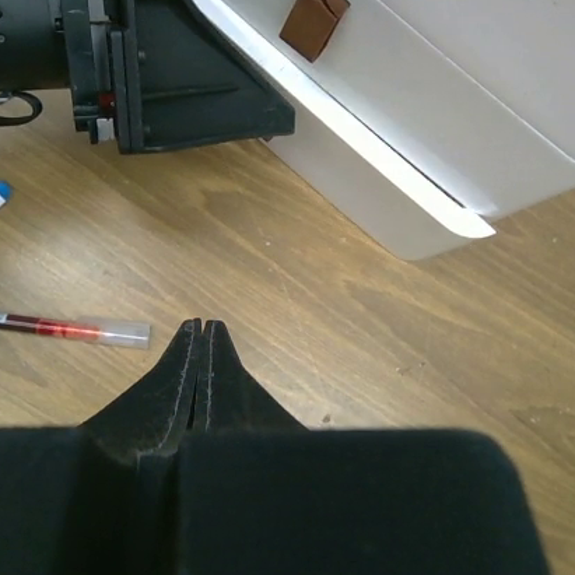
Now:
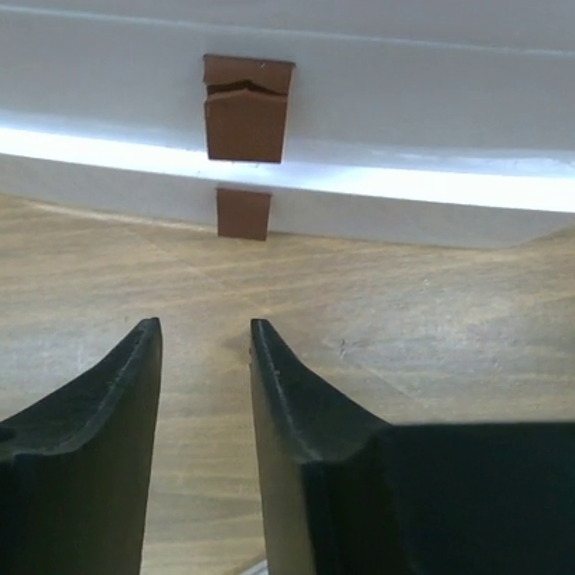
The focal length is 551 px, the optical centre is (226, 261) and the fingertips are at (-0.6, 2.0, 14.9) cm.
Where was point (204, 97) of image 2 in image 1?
out of view
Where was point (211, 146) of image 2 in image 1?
[286, 24]
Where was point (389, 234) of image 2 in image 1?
[346, 202]
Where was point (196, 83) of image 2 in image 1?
out of view
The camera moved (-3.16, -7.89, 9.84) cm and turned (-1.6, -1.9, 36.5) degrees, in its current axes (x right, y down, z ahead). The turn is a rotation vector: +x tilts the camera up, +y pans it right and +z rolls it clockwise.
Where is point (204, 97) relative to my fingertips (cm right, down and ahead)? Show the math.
Match in image 1: out of view, so can't triangulate
Depth by eye ~ 14.1 cm
Right of the camera = (x - centre x) * depth / focal length = (204 - 226) * 14.1 / 551 = -0.6 cm
Down from the camera = (y - centre y) * depth / focal length = (97 - 261) * 14.1 / 551 = -4.2 cm
From the fingertips = (right, down, depth) - fingertips = (-0.6, -4.2, 14.1) - (-0.6, 2.0, 14.9) = (0.0, -6.2, -0.8) cm
Between the fingers? no
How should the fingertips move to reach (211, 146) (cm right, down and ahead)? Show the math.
Match in image 1: (286, 24)
Lens distortion: small
With the camera's turn undone = (286, 24) rotated by (1.6, 1.9, -36.5) degrees = (145, 12)
Disparity in y = 12 - 146 = -134 px
Pixels from centre = 12 - 261 = -249 px
Depth = (focal length * move down - pixels from centre * move ahead) / disparity = (551 * (-7.89) - (-249) * 9.84) / (-134) = (-4347.39 - (-2450.16)) / (-134) = -1897.23 / (-134) = 14.2 cm
Right of the camera = (x - centre x) * depth / focal length = (211 - 226) * 14.2 / 551 = -0.4 cm
Down from the camera = (y - centre y) * depth / focal length = (146 - 261) * 14.2 / 551 = -3.0 cm
From the fingertips = (right, down, depth) - fingertips = (-0.4, -3.0, 14.2) - (-0.6, 2.0, 14.9) = (0.2, -5.0, -0.7) cm
Between the fingers? no
